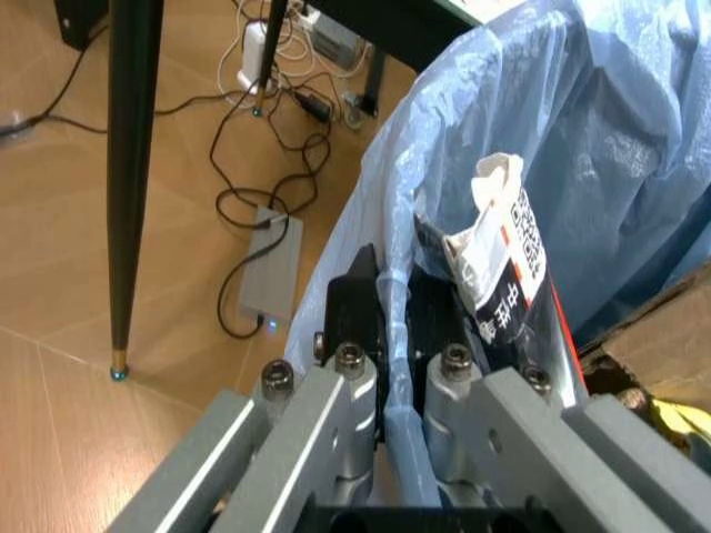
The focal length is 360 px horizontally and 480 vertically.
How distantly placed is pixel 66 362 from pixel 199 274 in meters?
0.301

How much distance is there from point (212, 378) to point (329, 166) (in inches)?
26.64

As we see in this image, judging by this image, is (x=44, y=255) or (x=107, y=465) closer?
(x=107, y=465)

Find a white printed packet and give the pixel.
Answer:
(506, 251)

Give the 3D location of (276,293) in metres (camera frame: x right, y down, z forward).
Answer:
(-0.204, 0.047, 0.942)

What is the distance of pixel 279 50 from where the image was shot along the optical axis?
4.740 feet

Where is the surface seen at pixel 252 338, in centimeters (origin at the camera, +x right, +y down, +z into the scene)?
(-25.4, 12.8, 90.1)

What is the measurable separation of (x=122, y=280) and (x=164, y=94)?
0.745 m

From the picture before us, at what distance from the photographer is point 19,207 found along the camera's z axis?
83.6cm

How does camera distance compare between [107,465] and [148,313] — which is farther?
[148,313]

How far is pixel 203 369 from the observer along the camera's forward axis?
2.714 feet

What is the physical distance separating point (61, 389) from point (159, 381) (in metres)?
0.174

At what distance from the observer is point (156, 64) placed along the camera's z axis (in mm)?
388

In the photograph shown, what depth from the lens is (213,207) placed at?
3.361ft

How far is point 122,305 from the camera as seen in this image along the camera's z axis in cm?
60.9

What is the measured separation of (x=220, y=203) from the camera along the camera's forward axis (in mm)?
1038

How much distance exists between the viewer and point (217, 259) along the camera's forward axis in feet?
3.140

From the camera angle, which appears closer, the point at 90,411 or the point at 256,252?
the point at 90,411
